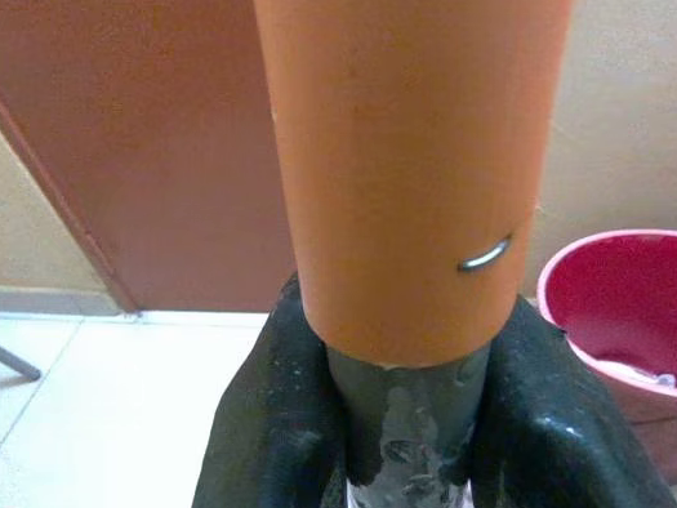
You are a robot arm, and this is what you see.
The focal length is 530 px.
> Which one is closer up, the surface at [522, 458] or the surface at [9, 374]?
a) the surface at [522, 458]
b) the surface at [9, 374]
a)
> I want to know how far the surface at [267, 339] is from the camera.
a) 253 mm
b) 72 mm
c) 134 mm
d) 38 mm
b)
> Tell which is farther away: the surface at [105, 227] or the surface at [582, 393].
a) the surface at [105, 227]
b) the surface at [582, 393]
a)
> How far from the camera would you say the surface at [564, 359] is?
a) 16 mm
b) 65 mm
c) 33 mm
b)
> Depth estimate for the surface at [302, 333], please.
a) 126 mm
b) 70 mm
b)
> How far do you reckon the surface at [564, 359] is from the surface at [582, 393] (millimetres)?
6 mm
